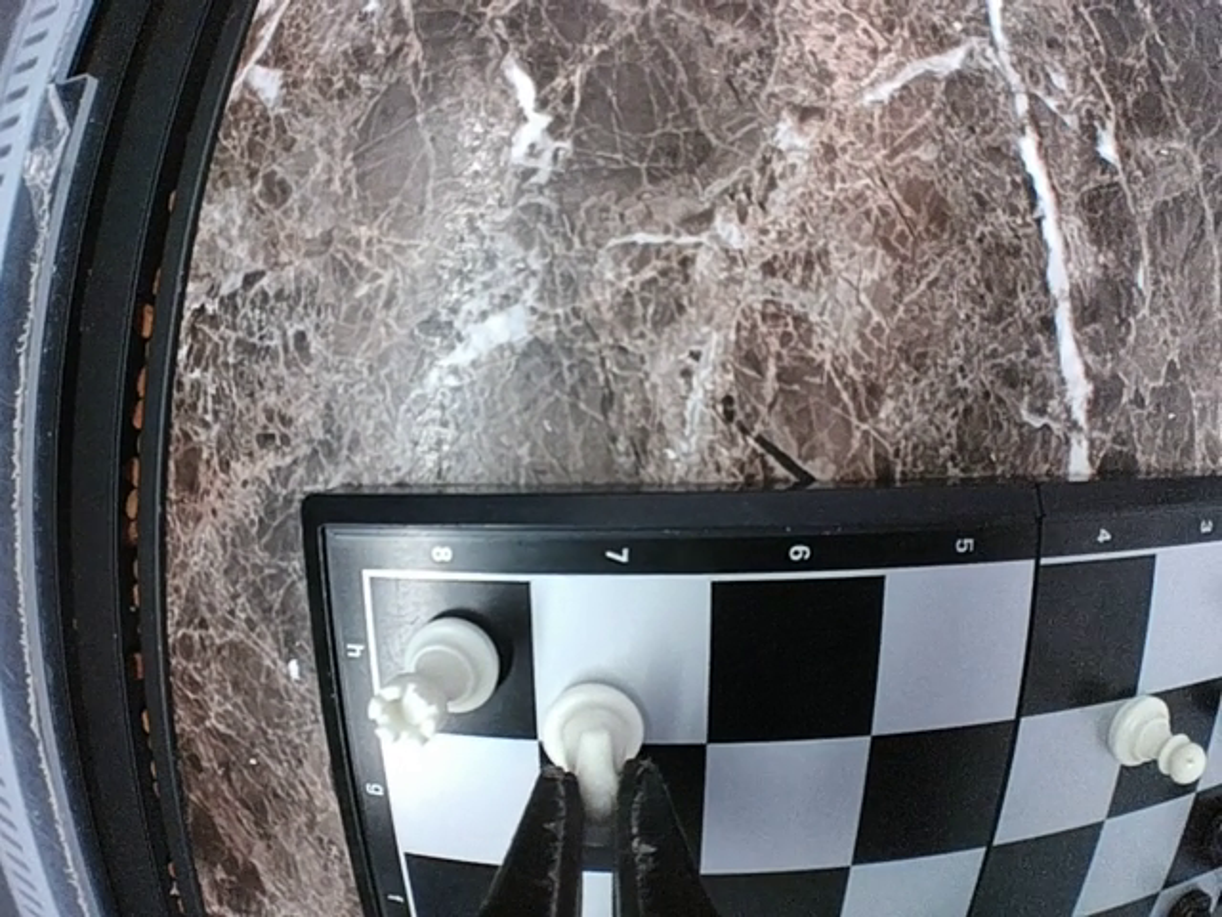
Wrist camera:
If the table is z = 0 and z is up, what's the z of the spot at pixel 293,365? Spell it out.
zero inches
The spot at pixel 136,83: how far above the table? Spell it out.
zero inches
